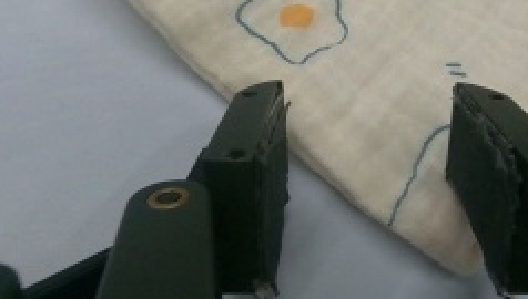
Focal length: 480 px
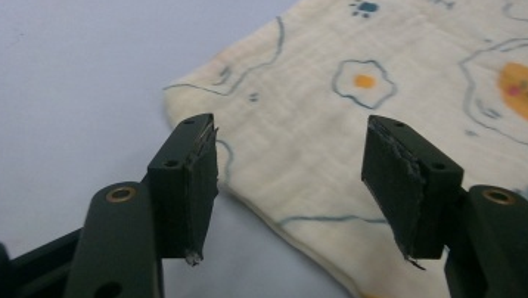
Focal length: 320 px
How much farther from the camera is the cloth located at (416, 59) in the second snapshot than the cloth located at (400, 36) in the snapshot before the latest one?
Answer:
0.028 meters
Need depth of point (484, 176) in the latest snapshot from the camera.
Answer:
0.127 meters
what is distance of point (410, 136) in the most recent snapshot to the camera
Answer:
0.089 meters
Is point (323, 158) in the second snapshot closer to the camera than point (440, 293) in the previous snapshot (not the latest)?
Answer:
No
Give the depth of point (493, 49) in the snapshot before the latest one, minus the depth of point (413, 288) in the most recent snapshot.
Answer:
0.022 meters
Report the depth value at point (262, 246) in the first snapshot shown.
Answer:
0.078 meters
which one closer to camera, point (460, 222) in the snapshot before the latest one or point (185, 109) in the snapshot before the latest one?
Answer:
Point (460, 222) in the snapshot before the latest one
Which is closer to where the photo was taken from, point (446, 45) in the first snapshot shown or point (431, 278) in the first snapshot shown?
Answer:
Point (431, 278) in the first snapshot shown
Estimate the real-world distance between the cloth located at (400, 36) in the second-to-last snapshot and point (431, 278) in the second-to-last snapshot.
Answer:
0.066 meters
